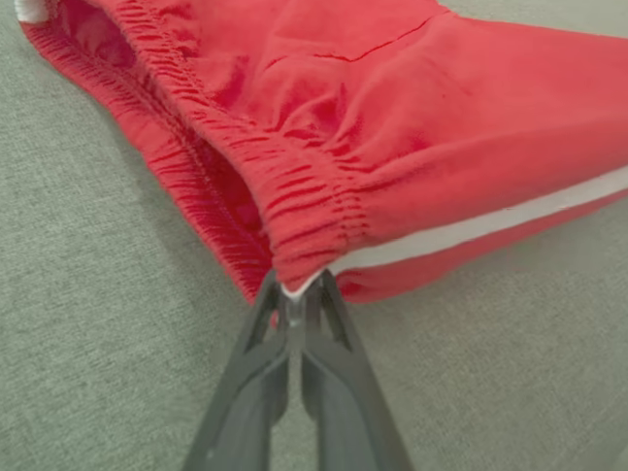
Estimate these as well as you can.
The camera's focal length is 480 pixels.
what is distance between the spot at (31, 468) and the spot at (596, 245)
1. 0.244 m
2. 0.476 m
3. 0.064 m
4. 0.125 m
1
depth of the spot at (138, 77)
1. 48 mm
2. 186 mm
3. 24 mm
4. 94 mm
2
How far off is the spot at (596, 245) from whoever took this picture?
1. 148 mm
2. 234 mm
2
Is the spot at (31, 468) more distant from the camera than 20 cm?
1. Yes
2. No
2
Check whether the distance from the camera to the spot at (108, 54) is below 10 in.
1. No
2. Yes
2
